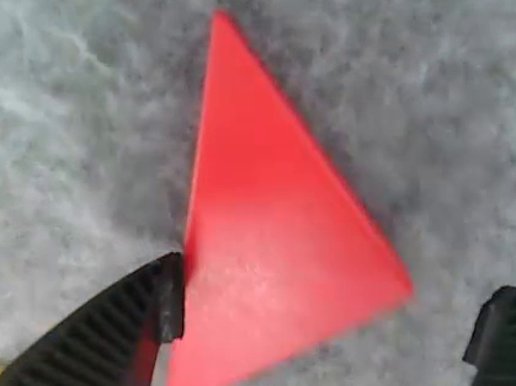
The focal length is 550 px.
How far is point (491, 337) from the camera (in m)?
0.097
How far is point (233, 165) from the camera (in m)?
0.109
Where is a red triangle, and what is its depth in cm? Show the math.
Pixel: (291, 266)
Edge pixels: (188, 211), (380, 234)
Apparent size = √((380 - 188)² + (234 - 211)²) = 193 px
Physical size ≈ 3.9 cm
Depth = focal length × physical size / apparent size = 550 × 3.9 / 193 = 11.1 cm
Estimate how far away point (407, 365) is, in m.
0.136
